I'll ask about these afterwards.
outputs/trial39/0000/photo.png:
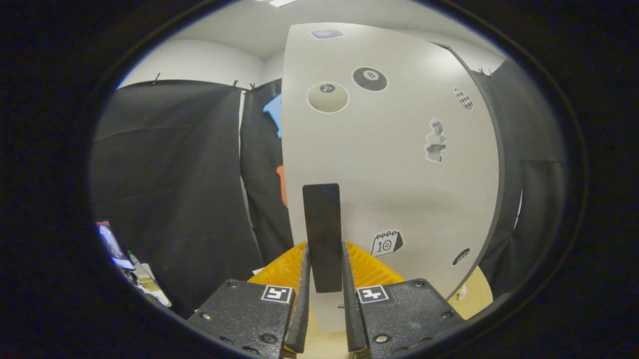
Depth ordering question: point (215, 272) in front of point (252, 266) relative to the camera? yep
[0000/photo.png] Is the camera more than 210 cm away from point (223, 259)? nope
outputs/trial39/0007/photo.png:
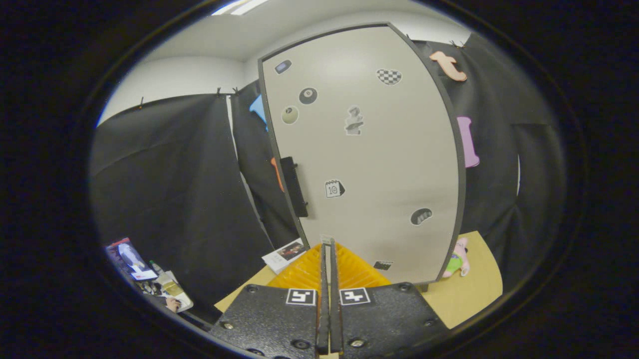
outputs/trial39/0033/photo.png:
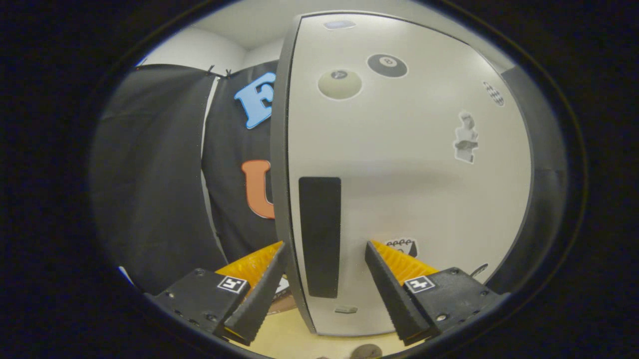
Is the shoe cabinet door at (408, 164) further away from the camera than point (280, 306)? nope
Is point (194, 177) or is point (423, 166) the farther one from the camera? point (194, 177)
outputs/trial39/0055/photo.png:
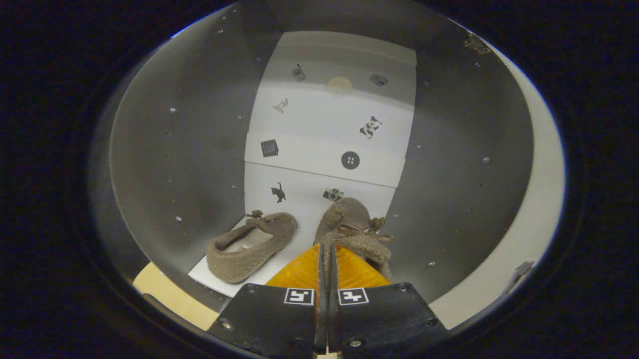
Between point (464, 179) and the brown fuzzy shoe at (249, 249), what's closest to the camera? point (464, 179)
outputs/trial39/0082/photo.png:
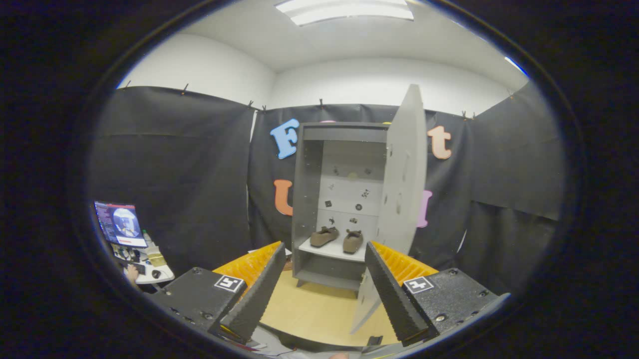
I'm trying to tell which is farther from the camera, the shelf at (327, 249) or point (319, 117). point (319, 117)
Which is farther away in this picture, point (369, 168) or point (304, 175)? point (369, 168)
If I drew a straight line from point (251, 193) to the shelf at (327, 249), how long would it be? 89.7 cm
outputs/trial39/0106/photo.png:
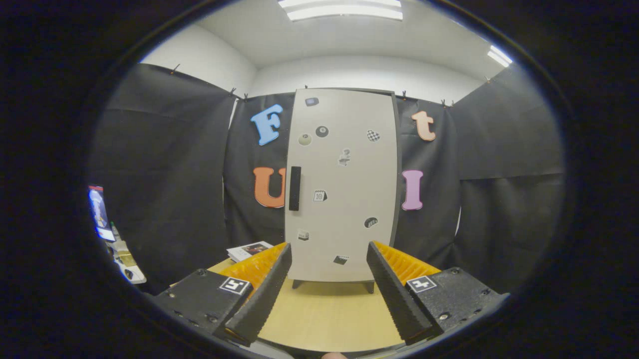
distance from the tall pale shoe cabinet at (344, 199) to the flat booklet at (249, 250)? 59.6 cm
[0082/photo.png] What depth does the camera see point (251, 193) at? 129.2 cm
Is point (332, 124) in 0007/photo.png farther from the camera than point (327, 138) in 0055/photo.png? nope
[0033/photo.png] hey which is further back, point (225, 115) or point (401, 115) point (225, 115)
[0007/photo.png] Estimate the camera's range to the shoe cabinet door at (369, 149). 25.4 cm
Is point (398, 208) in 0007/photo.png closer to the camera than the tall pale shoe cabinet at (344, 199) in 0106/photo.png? yep
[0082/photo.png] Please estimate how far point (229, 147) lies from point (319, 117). 75.8 cm
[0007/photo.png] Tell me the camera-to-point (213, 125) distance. 102.7 cm
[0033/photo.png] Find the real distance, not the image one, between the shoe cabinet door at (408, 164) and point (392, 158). 1.8 cm
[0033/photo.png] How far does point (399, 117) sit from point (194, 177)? 113.5 cm
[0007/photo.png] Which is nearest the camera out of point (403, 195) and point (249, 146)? point (403, 195)
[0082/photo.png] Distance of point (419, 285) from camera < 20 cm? yep
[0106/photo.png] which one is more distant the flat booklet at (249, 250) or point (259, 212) point (259, 212)
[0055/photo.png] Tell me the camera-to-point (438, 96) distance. 18.6 cm
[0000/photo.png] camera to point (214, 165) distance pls 98.7 cm
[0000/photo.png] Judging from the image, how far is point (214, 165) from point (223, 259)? 81.7 cm
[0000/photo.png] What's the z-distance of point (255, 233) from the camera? 122.4 cm
